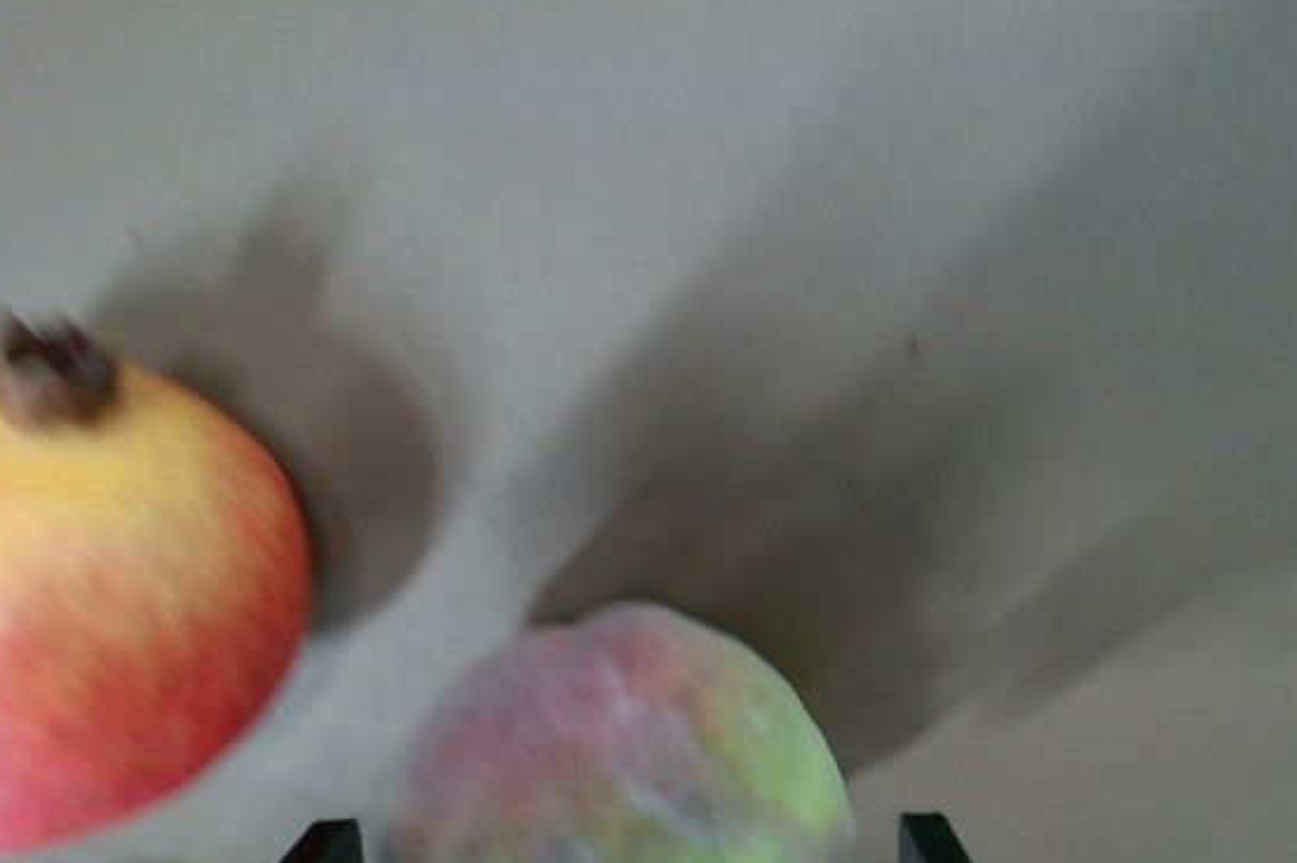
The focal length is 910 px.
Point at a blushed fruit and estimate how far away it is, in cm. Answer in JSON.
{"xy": [622, 828], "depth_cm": 12.8}
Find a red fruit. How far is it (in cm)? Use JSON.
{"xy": [102, 606], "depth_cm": 12.2}
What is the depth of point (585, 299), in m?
0.157
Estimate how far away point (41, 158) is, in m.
0.158
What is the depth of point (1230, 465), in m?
0.156
